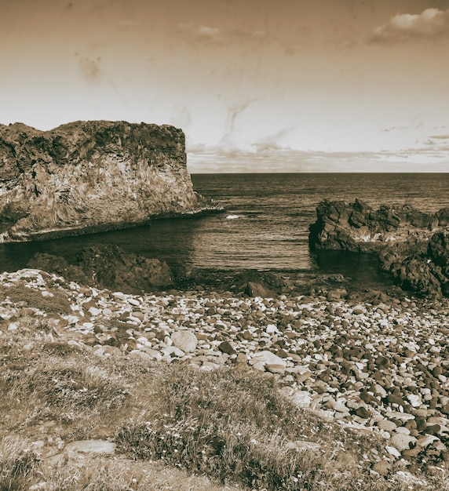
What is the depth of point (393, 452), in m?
8.070
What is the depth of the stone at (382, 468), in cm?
714.3
